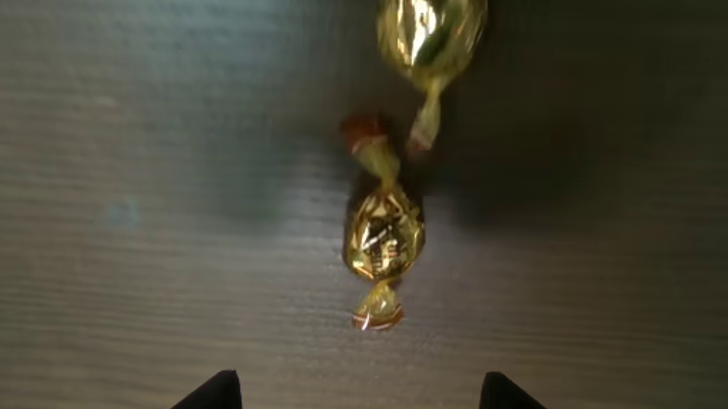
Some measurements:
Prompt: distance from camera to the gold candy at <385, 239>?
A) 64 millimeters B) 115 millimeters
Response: B

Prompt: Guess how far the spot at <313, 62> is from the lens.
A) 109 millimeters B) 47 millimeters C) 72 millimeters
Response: A

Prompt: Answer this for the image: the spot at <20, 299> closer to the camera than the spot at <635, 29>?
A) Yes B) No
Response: B

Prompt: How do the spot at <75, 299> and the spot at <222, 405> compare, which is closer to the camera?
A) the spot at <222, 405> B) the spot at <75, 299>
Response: A

